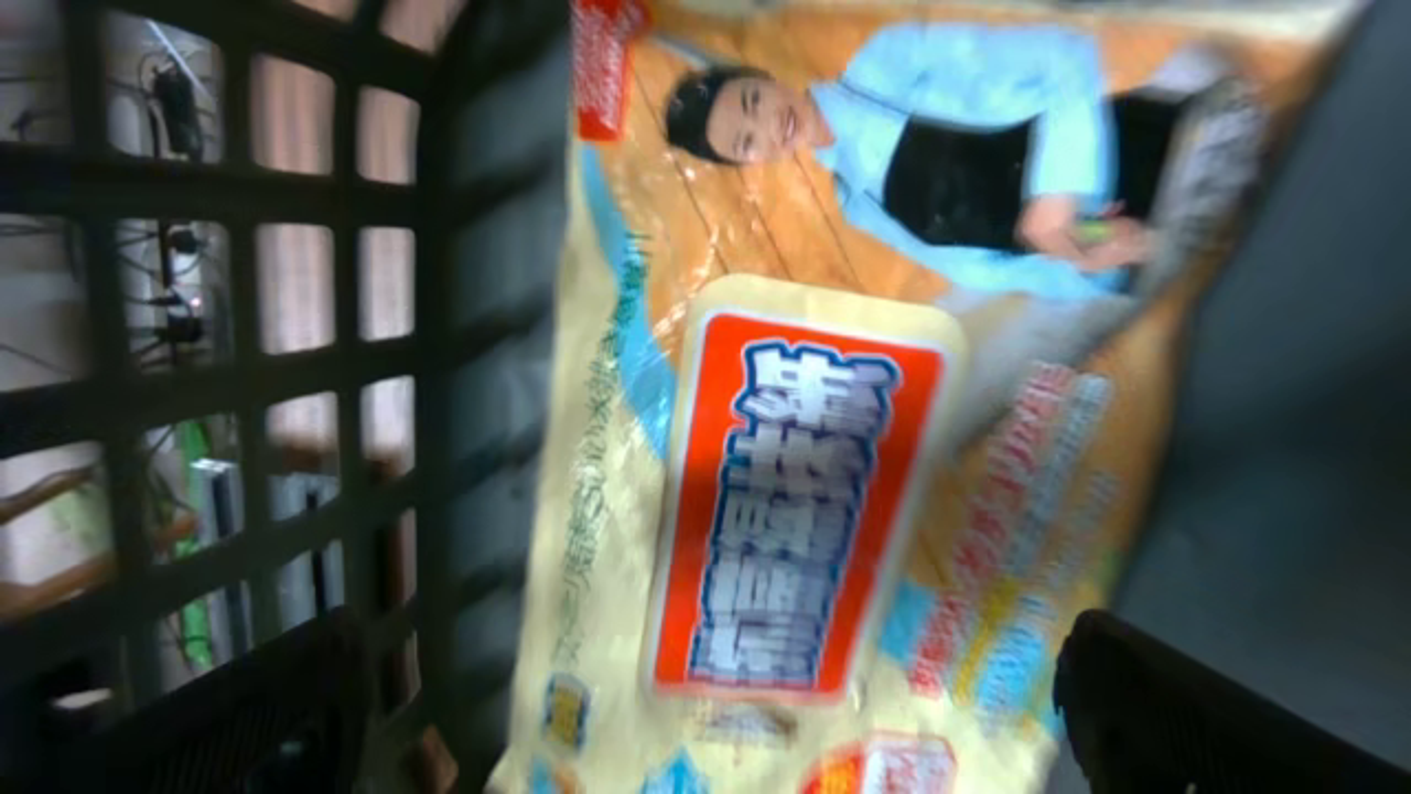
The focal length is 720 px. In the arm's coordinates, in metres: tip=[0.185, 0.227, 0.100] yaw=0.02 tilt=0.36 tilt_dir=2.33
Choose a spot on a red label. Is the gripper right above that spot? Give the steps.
Red label: at (796, 466)
Spot straight below the gripper: (765, 524)
Offset right in the image ≈ 0.006 m
Offset up in the image ≈ 0.013 m
Image right, in the arm's axes = (cos(yaw), sin(yaw)) = (cos(0.02), sin(0.02)) = (1.000, 0.020)
Image up, in the arm's axes = (-sin(yaw), cos(yaw)) = (-0.020, 1.000)
Move = offset right × image right + offset up × image up = 0.006 × (1.000, 0.020) + 0.013 × (-0.020, 1.000) = (0.006, 0.013) m
Goal = tip + move = (0.185, 0.227) + (0.006, 0.013) = (0.191, 0.240) m
Distance to move = √(0.006² + 0.013²) = 0.014 m
Lined up (within 0.02 m)? 0.014 < 0.02, so yes
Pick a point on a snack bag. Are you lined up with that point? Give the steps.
Snack bag: at (973, 164)
Spot straight below the gripper: (765, 524)
Offset right in the image ≈ 0.033 m
Offset up in the image ≈ 0.067 m
Image right, in the arm's axes = (cos(yaw), sin(yaw)) = (cos(0.02), sin(0.02)) = (1.000, 0.020)
Image up, in the arm's axes = (-sin(yaw), cos(yaw)) = (-0.020, 1.000)
Move = offset right × image right + offset up × image up = 0.033 × (1.000, 0.020) + 0.067 × (-0.020, 1.000) = (0.032, 0.068) m
Goal = tip + move = (0.185, 0.227) + (0.032, 0.068) = (0.217, 0.295) m
Distance to move = √(0.032² + 0.068²) = 0.075 m
Lined up (within 0.02 m)? 0.075 ≥ 0.02, so no
